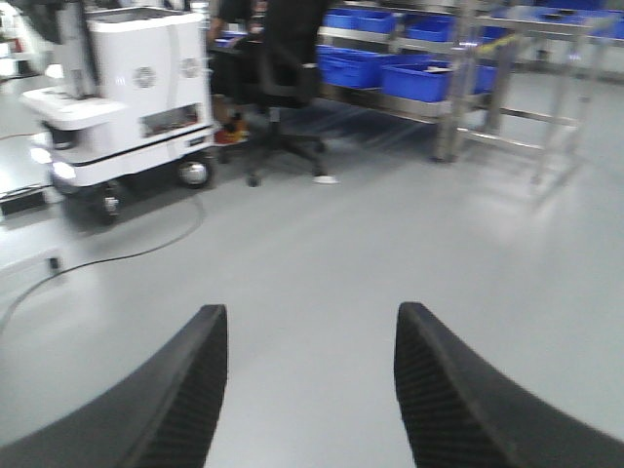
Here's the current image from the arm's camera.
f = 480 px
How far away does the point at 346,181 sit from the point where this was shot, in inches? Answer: around 98.3 inches
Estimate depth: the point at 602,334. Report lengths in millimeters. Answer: around 1502 millimeters
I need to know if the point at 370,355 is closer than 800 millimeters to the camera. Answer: no
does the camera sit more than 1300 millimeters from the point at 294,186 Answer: yes
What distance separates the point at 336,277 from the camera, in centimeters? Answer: around 176.4 centimeters
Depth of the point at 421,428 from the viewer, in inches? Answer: around 3.2 inches
